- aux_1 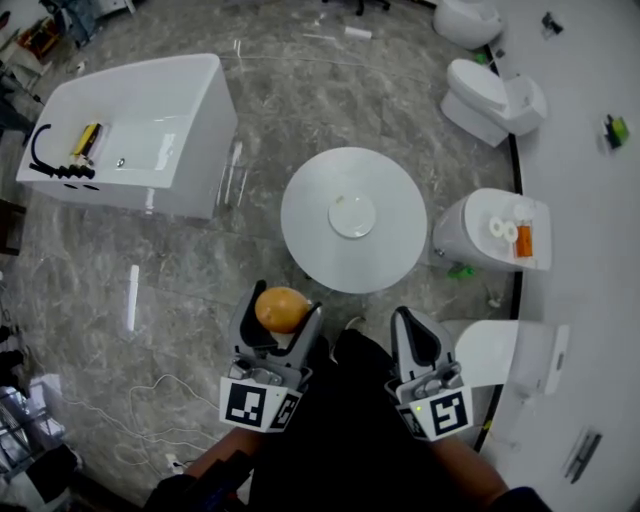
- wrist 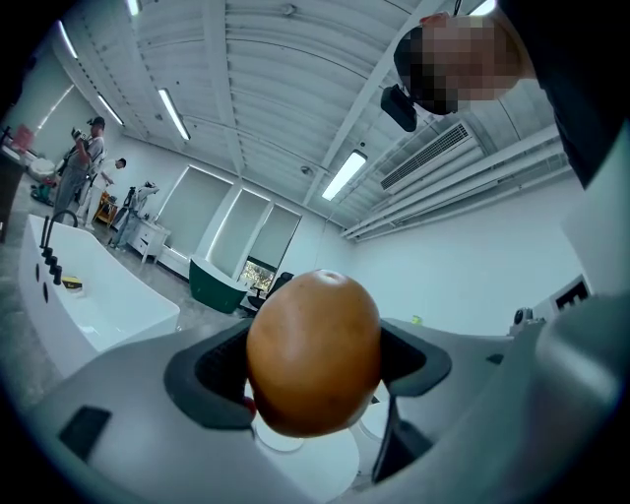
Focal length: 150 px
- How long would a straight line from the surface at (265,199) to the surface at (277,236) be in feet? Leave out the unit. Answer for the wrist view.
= 3.1
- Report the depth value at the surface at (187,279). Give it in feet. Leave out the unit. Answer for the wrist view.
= 8.3
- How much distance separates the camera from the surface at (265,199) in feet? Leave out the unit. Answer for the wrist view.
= 11.0
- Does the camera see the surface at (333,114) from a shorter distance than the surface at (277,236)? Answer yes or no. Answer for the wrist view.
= yes
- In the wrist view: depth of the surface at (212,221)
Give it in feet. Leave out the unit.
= 9.5
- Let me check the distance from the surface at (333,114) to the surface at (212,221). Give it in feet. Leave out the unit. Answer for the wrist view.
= 10.1
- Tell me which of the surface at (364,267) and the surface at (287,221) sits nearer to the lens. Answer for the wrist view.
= surface at (364,267)
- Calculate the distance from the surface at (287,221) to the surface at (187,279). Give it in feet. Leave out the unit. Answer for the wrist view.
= 8.5
